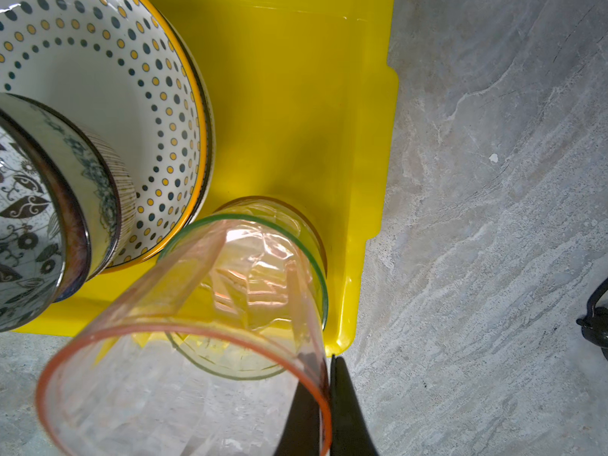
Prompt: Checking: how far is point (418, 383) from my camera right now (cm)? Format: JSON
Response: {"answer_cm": 28.1}

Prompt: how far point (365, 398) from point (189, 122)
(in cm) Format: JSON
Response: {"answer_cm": 31.2}

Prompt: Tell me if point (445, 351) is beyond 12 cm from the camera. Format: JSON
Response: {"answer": true}

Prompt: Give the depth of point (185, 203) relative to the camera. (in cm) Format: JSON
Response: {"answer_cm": 19.9}

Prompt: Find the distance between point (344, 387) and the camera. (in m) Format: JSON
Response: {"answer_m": 0.076}

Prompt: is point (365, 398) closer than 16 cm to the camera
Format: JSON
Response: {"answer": false}

